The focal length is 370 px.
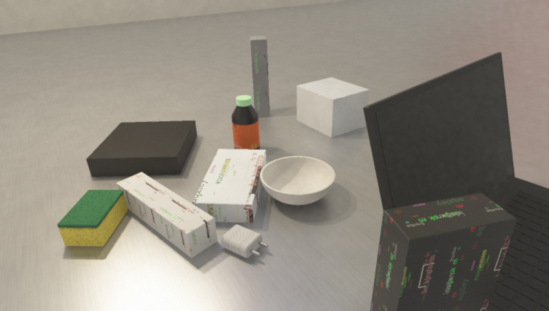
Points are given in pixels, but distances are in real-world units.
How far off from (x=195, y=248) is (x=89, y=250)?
15.7cm

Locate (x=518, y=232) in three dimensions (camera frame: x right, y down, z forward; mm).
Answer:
(338, 107, 510)

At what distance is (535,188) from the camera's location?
1.979ft

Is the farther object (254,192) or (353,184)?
(353,184)

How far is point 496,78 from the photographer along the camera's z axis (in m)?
0.582

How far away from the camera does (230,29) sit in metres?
2.199

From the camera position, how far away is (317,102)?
2.726 ft

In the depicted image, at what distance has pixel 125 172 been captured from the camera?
2.290 feet

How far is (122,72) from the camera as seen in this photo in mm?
1389

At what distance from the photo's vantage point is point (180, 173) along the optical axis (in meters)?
0.700

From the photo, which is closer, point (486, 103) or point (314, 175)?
point (486, 103)

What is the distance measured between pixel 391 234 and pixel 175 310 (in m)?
0.280

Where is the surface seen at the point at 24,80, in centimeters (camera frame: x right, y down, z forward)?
(-90.5, -27.3, 133.2)

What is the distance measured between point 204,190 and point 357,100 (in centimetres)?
42.4

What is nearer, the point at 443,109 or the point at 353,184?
the point at 443,109

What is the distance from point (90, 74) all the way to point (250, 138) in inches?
36.77

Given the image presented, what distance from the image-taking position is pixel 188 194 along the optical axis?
64.0 centimetres
